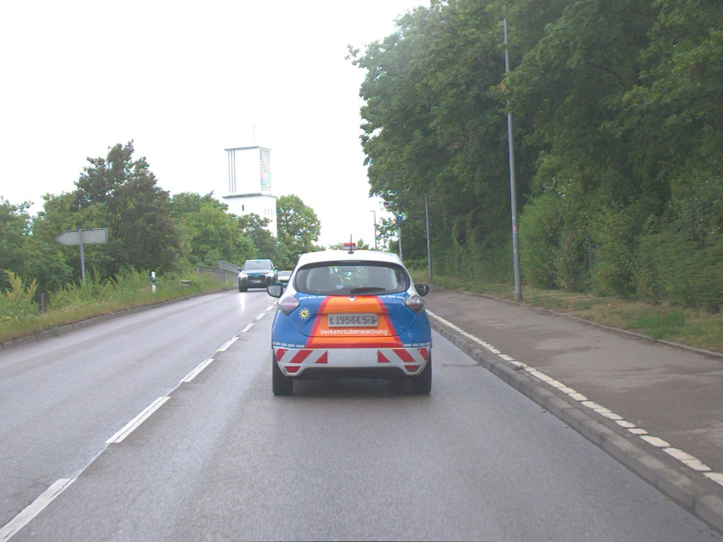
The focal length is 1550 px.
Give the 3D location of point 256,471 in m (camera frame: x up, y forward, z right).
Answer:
(-1.39, 10.79, -0.73)

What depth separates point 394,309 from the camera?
1550 centimetres

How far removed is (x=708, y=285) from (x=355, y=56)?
3629 centimetres

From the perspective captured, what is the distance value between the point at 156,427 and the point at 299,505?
449cm

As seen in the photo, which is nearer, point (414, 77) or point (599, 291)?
point (599, 291)

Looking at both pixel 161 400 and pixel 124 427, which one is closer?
pixel 124 427

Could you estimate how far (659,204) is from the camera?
33619 mm

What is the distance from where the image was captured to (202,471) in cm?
1087

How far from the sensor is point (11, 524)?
867 centimetres

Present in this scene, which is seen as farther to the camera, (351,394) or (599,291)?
(599,291)

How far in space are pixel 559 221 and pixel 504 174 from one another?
902cm

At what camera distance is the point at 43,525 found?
8.73 metres

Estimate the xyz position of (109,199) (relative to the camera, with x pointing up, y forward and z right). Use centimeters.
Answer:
(295, 6413, -1044)

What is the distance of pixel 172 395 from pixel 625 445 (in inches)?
262

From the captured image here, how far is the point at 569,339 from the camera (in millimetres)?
23692

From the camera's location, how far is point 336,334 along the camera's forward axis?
611 inches

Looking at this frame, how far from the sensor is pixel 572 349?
852 inches

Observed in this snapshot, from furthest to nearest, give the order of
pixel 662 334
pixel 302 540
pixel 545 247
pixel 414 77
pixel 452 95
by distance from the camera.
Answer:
pixel 414 77, pixel 452 95, pixel 545 247, pixel 662 334, pixel 302 540

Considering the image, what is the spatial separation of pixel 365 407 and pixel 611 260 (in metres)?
18.1

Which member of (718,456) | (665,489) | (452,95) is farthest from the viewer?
(452,95)

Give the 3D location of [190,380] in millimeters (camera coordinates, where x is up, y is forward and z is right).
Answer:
(-1320, 18782, -2082)

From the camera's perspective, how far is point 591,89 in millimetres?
33585

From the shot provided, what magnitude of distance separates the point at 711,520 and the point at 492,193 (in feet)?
180
